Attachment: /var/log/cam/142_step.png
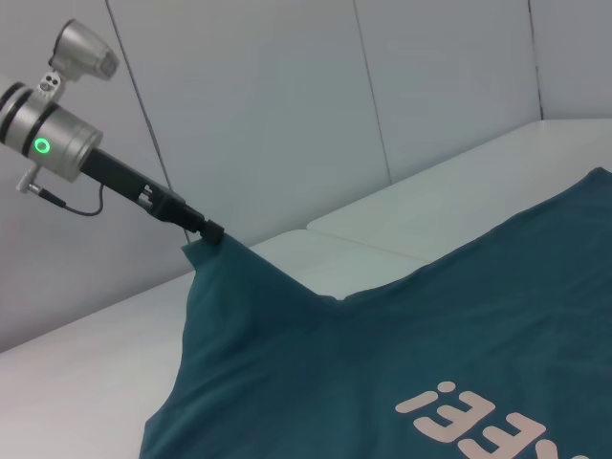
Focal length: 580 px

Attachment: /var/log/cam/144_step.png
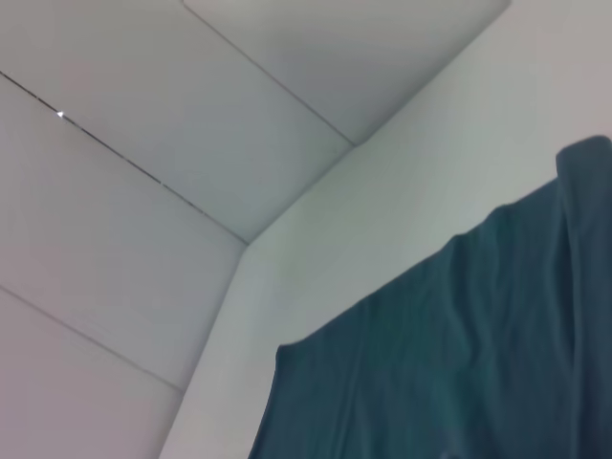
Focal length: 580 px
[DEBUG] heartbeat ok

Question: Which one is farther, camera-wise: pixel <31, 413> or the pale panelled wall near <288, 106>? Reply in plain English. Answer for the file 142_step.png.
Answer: The farther one is the pale panelled wall near <288, 106>.

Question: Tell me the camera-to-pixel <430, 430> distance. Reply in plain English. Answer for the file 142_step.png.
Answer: 41.0 cm or so.

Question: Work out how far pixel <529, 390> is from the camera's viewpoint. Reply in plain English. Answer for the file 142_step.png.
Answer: It's about 42.4 cm away.

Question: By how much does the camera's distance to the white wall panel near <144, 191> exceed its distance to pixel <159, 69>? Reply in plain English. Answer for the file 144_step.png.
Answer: 17.6 cm more distance.

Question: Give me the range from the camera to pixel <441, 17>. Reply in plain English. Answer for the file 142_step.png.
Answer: Estimated at 106.5 cm.

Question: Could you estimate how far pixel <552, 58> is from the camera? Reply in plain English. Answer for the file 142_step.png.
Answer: Roughly 114.2 cm from the viewpoint.

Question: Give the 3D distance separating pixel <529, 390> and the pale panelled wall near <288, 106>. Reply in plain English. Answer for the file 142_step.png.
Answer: 64.6 cm or so.

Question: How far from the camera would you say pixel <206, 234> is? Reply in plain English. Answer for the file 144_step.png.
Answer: 130.4 cm.

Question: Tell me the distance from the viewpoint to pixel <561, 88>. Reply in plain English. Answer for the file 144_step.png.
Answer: I'd say 59.6 cm.

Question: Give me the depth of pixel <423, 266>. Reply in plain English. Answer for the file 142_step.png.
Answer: 68.0 cm.

